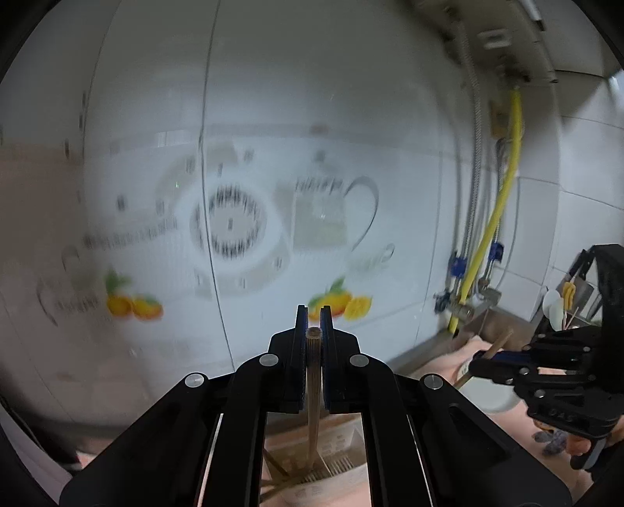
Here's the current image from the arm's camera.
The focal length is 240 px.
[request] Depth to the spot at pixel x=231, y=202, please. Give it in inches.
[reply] About 8.2 in
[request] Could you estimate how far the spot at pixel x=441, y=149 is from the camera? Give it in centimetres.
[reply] About 31.3 cm
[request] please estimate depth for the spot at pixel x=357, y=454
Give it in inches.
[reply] About 10.4 in
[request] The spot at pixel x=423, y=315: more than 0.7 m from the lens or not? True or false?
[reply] False
